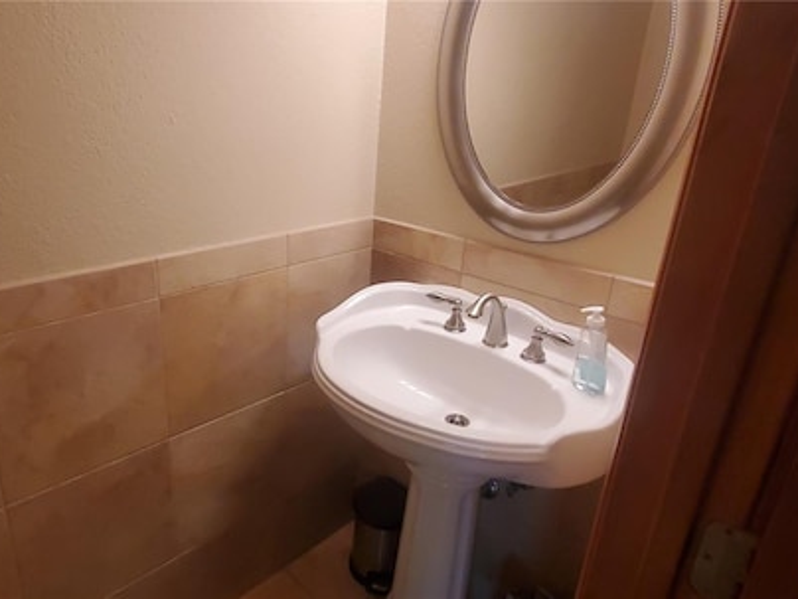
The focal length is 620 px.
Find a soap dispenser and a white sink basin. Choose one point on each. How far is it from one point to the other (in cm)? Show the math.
Soap dispenser: at (591, 354), depth ≈ 114.6 cm
White sink basin: at (469, 382), depth ≈ 134.5 cm
Offset in the image plane ≈ 19.3 cm
Depth offset = 134.5 - 114.6 = 19.9 cm
Straight-line distance = sqrt(offset in the image plane^2 + depth offset^2) = sqrt(19.3^2 + 19.9^2) = 27.7 cm
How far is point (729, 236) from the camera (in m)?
0.554
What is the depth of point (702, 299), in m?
0.572
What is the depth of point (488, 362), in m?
1.304
